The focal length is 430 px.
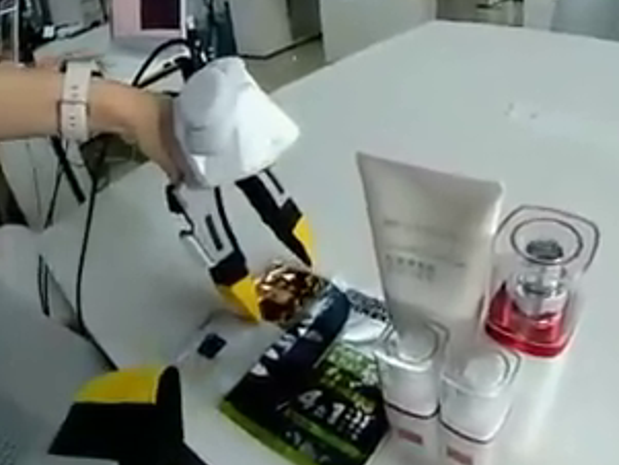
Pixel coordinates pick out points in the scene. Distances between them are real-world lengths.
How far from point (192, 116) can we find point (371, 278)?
20.9 centimetres

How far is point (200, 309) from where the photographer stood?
38.5 centimetres

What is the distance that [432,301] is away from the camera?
0.585 feet

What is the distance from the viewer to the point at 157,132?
0.284m

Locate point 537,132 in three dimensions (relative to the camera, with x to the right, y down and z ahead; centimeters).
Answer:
(30.3, -13.2, 51.1)

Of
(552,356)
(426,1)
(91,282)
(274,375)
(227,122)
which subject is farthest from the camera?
(426,1)

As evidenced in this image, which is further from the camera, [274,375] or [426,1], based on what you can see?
[426,1]

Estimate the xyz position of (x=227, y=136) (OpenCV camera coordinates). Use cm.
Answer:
(-5.1, -5.5, 25.2)

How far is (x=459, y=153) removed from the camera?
0.505 m

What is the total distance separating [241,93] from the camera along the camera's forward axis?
0.817ft

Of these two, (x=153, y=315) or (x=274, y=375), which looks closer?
(x=274, y=375)

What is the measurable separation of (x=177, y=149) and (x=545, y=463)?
30.4 centimetres

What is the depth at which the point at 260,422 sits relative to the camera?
282mm

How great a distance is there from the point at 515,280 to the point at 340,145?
456 millimetres

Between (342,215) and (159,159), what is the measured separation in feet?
0.718

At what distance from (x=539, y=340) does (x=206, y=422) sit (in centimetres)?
23.9

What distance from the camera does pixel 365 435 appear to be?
25.7 centimetres

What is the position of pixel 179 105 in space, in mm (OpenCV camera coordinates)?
(-82, -73, 250)

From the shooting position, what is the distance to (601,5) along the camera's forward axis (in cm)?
87.6

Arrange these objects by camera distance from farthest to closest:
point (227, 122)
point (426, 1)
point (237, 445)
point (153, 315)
point (426, 1) > point (153, 315) > point (237, 445) > point (227, 122)

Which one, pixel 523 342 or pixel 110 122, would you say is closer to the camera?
pixel 523 342

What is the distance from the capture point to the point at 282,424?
277mm

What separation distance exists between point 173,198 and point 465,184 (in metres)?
0.219
